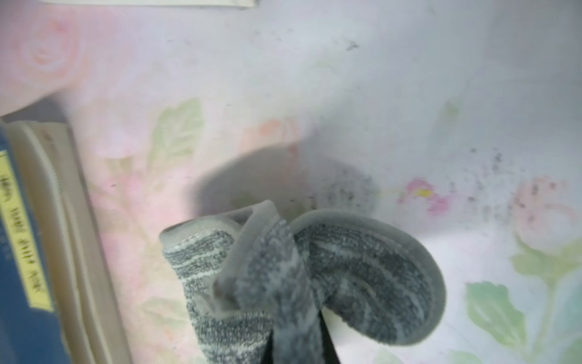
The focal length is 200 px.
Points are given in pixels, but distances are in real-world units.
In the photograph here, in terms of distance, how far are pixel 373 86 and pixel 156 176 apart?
145 mm

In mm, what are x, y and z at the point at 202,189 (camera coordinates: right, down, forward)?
(-58, 3, 133)

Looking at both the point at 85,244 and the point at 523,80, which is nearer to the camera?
the point at 523,80

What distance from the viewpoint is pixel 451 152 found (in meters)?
0.12

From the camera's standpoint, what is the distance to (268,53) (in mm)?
119

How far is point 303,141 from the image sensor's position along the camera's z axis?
0.406ft

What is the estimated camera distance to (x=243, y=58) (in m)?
0.12

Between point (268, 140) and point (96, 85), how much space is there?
11.5 cm

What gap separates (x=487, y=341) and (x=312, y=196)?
142 mm

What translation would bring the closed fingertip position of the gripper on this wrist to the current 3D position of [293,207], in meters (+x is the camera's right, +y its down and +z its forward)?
(-0.003, -0.038, 0.035)

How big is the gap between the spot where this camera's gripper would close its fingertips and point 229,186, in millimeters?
76

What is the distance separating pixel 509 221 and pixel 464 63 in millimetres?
89

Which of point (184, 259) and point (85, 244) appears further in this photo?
point (85, 244)

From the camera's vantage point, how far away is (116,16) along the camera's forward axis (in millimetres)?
123

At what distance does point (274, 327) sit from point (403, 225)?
0.10m

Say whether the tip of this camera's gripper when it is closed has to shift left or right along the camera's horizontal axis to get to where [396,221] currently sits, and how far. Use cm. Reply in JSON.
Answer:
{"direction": "right", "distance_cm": 6.0}

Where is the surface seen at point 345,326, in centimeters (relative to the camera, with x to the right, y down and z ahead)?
(3.7, 8.8, 13.6)

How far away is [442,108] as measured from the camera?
115 mm

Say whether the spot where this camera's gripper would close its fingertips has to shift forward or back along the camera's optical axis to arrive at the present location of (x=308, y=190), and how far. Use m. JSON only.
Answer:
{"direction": "forward", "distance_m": 0.033}

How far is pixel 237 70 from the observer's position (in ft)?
0.40

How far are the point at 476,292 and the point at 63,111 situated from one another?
28.6 centimetres

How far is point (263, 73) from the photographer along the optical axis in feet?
0.40

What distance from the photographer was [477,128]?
4.54 inches

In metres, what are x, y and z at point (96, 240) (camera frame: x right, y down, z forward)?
(-0.136, 0.036, 0.143)
